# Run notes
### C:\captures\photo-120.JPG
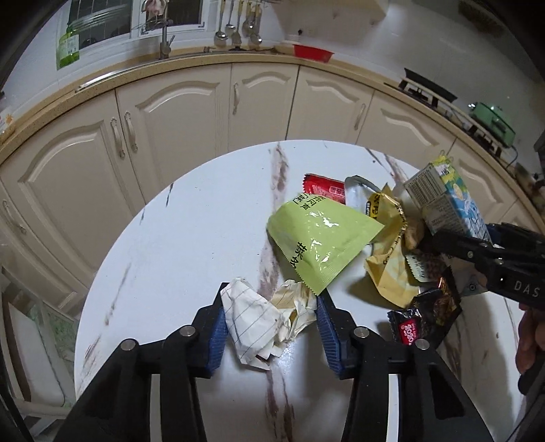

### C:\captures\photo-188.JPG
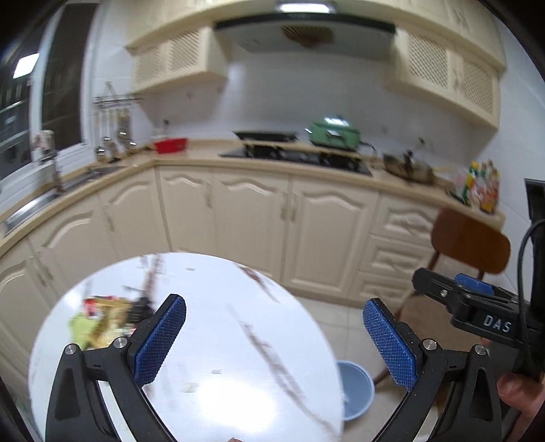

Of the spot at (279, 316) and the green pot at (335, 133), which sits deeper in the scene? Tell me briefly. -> The green pot at (335, 133), I'd say.
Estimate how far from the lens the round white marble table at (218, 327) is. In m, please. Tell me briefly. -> Roughly 0.316 m from the viewpoint.
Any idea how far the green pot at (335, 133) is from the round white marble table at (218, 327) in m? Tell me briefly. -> Roughly 0.912 m.
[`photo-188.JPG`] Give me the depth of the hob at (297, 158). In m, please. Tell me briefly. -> It's roughly 1.062 m from the lens.
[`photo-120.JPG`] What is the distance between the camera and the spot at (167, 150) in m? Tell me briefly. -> The camera is 0.726 m from the spot at (167, 150).
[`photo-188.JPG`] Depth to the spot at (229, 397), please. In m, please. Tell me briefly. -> 0.216 m.
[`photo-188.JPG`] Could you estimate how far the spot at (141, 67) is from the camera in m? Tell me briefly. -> Somewhere near 1.187 m.
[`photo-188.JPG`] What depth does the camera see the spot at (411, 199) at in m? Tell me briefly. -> The camera is 0.803 m from the spot at (411, 199).
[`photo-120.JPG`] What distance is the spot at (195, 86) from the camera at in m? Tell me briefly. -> 0.623 m.
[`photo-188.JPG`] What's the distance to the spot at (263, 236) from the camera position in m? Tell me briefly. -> Approximately 1.203 m.
